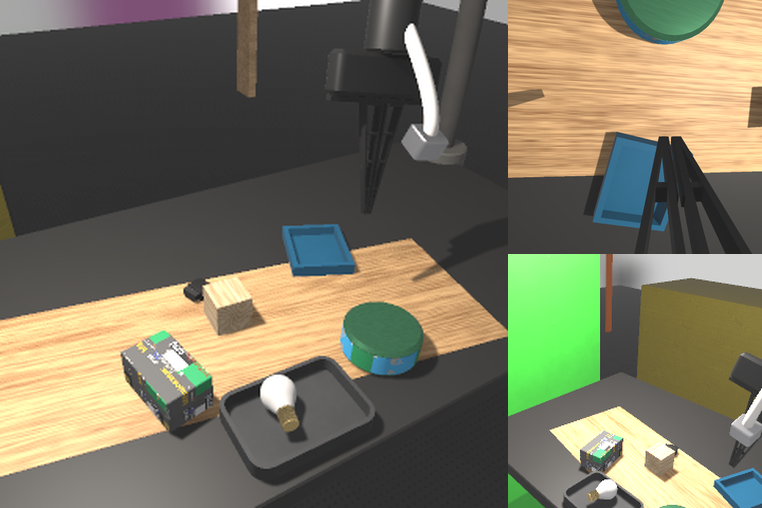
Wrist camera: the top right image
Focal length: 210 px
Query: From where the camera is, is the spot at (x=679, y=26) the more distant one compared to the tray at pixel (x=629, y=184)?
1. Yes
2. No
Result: 2.
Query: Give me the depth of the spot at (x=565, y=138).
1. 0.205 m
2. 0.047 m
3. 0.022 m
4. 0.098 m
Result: 1.
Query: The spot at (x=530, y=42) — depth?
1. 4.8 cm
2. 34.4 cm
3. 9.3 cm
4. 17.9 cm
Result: 4.
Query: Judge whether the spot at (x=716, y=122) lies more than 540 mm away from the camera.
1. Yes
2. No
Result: 2.
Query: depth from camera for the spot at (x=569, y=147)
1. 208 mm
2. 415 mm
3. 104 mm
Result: 1.
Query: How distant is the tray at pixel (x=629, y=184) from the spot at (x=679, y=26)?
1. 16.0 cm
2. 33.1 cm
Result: 1.
